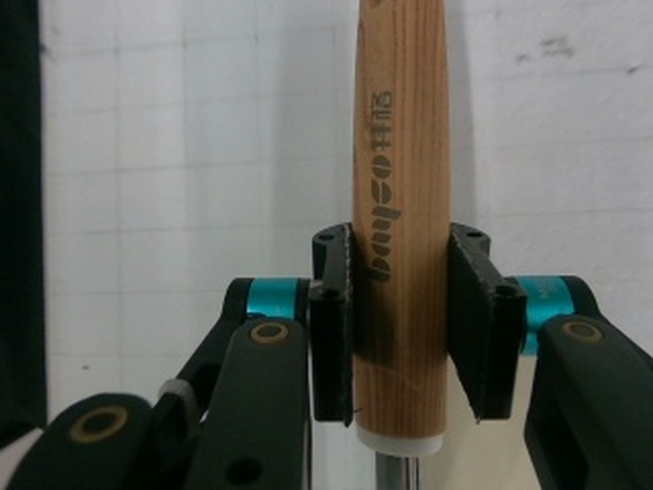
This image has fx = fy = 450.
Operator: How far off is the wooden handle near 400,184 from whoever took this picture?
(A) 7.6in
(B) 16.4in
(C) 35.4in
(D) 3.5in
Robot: D
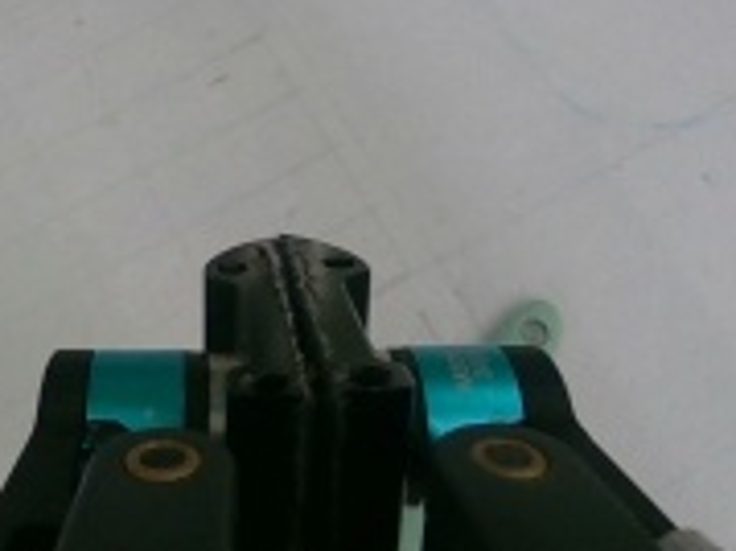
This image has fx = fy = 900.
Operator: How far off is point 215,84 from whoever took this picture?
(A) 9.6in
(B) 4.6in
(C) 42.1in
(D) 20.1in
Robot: A
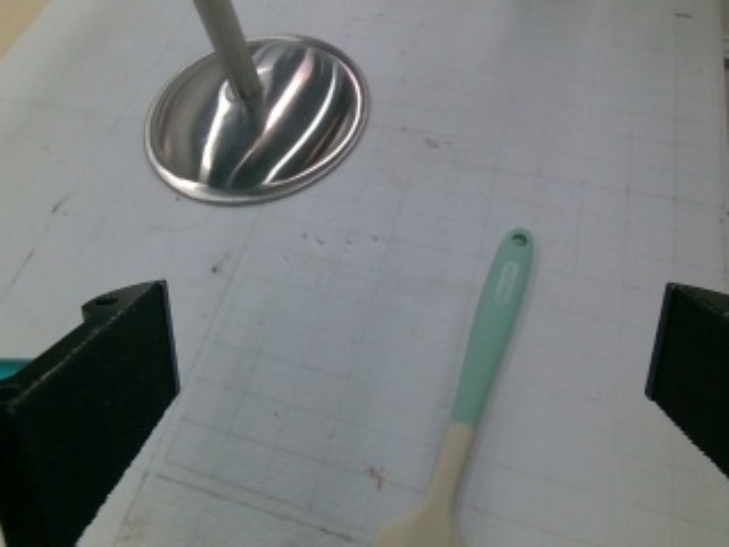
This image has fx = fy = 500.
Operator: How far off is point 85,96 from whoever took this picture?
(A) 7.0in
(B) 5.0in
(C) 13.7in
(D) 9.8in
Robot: C
